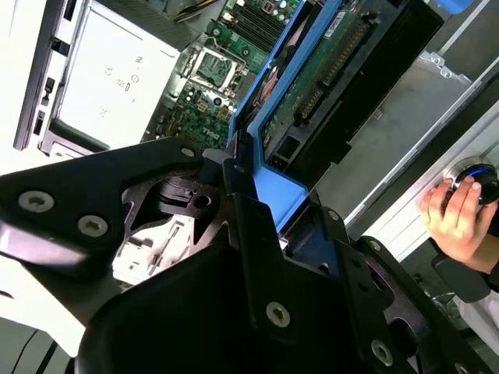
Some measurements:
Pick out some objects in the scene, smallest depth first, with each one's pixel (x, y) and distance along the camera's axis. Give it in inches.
green motherboard: [344, 33]; 4.8 in
green motherboard: [260, 22]; 14.6 in
green motherboard: [256, 58]; 15.6 in
green motherboard: [200, 116]; 17.0 in

